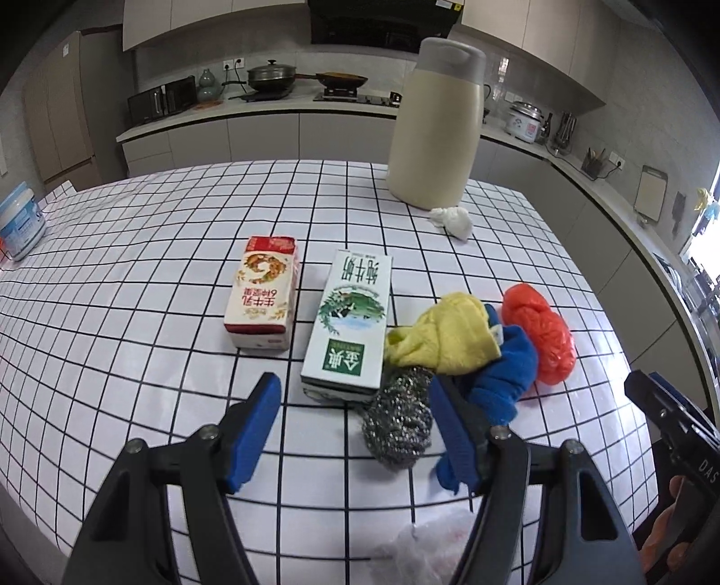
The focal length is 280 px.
Suppose a depth sensor read the steel scourer as exactly as far away as the white tissue wad, and the reading for the white tissue wad was accurate. Was the reading for the steel scourer too low or too high? Answer: Too high.
Would shoving the blue cloth at x=503, y=378 leftward bring it closer to the middle of the picture? Answer: Yes.
